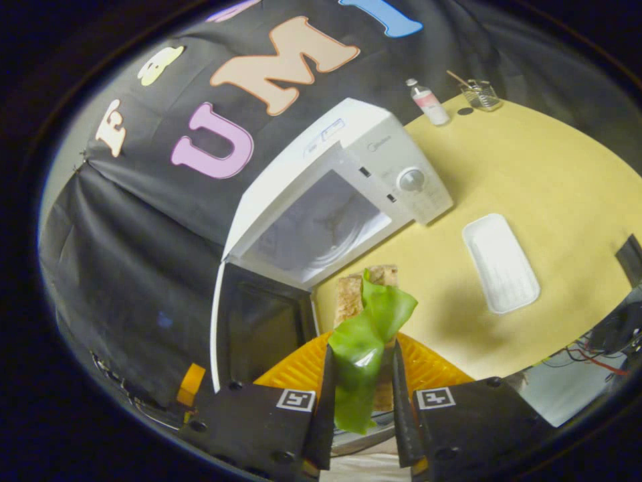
farther object (the sandwich @ (364, 321) | the open microwave oven @ (333, 194)) ... open microwave oven
camera-to-table @ (533, 173) distance (cm) ... 23.8
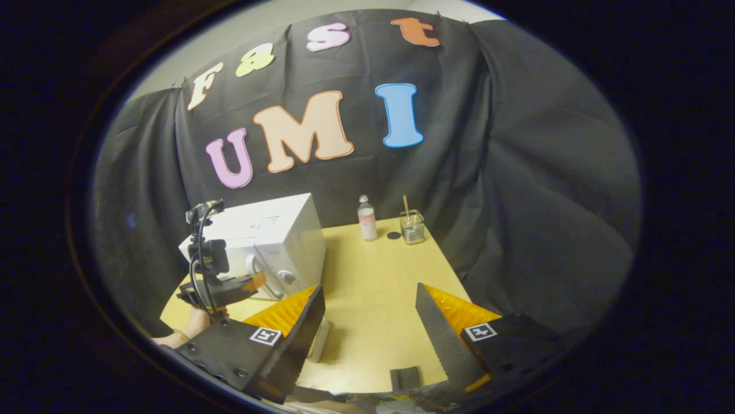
farther object (the spot at pixel (406, 123) | the yellow wooden table @ (373, 310)) ... spot at pixel (406, 123)
camera-to-spot at pixel (412, 254) distance (cm) ... 61.1
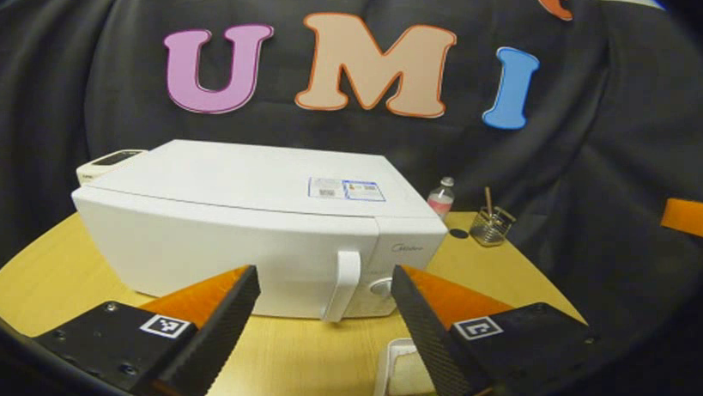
farther object (the spot at pixel (160, 48) | the yellow wooden table @ (310, 372)) ... spot at pixel (160, 48)
camera-to-spot at pixel (335, 82) distance (cm) ... 55.9
